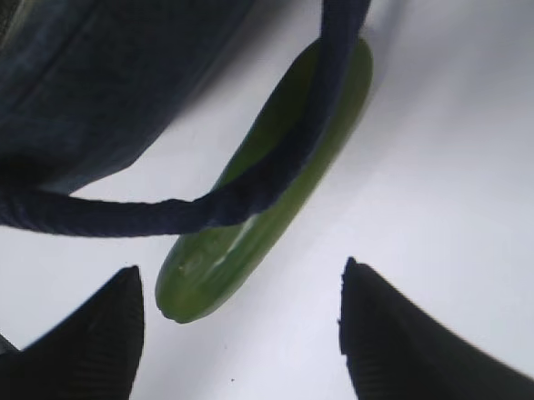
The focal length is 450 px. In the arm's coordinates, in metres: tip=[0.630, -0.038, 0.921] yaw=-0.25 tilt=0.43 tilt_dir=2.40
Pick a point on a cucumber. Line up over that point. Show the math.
Cucumber: pixel (209, 263)
Spot straight below the gripper: (324, 198)
Error right in the image ≈ -0.044 m
Error up in the image ≈ -0.024 m
Image right, in the arm's axes = (cos(yaw), sin(yaw)) = (cos(-0.25), sin(-0.25)) = (0.969, -0.247)
Image up, in the arm's axes = (-sin(yaw), cos(yaw)) = (0.247, 0.969)
Move = error right × image right + error up × image up = -0.044 × (0.969, -0.247) + (-0.024) × (0.247, 0.969) = (-0.049, -0.012) m
Target = tip + move = (0.630, -0.038) + (-0.049, -0.012) = (0.581, -0.050) m
Distance to move = √((-0.049)² + (-0.012)²) = 0.050 m
Lined up to begin with (within 0.02 m)? 0.050 ≥ 0.02, so no
